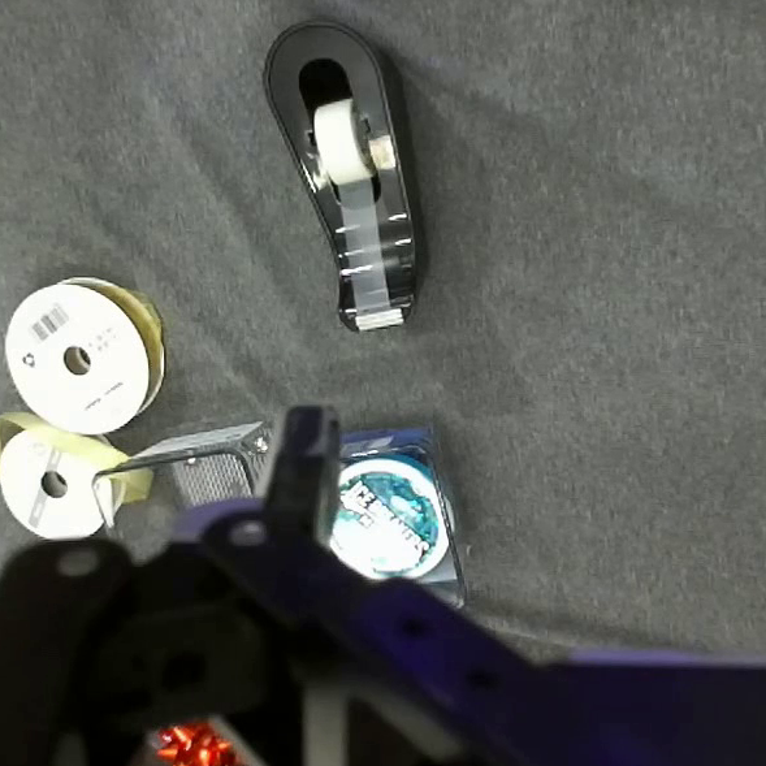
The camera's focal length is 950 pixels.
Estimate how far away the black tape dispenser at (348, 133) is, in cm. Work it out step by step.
Real size: about 16.6 cm
Opposite edges: (312, 23), (408, 317)
Size in the image = sqrt((408 - 312)^2 + (317 - 23)^2) = 309 px
Depth = focal length * real size / size in the image = 950 * 16.6 / 309 = 51.0 cm
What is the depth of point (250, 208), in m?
0.574
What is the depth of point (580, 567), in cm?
59.1
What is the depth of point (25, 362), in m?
0.620
